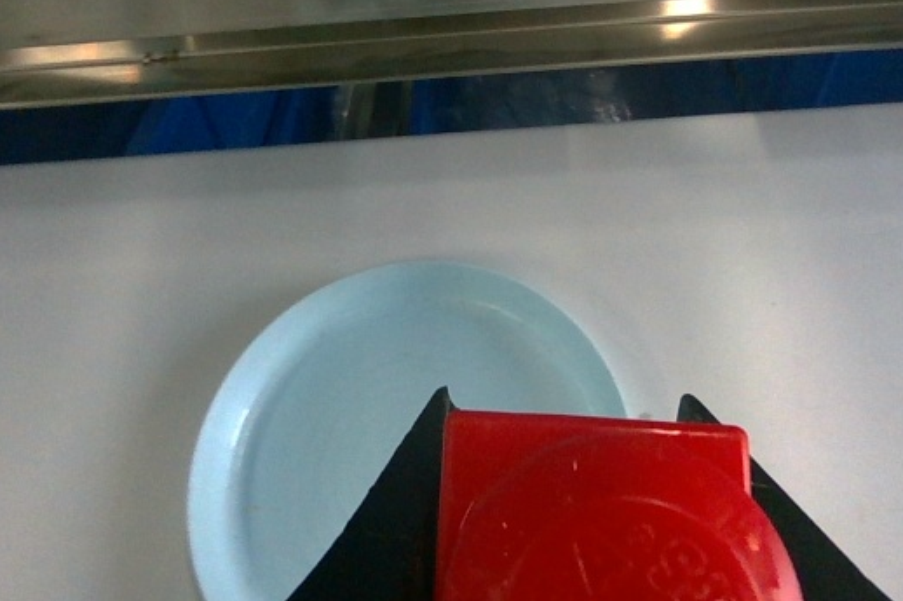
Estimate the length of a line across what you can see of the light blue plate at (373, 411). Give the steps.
Real size ≈ 17.8 cm
Endpoints: (189, 524), (550, 303)
Size in the image = √((550 - 189)² + (524 - 303)²) = 423 px
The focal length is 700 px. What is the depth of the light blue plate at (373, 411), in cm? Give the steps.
Distance from the camera = focal length × real size / size in the image = 700 × 17.8 / 423 = 29.5 cm
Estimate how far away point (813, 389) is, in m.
0.315
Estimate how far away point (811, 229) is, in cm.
36.1
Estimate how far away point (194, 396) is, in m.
0.327
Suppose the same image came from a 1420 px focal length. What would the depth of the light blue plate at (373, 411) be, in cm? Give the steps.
Distance from the camera = focal length × real size / size in the image = 1420 × 17.8 / 423 = 59.8 cm
